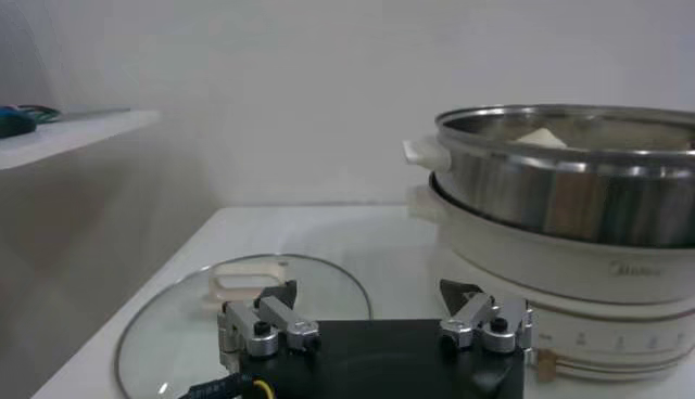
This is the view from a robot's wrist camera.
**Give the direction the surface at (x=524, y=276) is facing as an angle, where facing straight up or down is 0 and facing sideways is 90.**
Approximately 85 degrees.

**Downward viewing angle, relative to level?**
Approximately 22 degrees.

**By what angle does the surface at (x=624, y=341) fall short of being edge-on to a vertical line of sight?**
Approximately 3 degrees.

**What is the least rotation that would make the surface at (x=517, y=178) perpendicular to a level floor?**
Approximately 4 degrees.

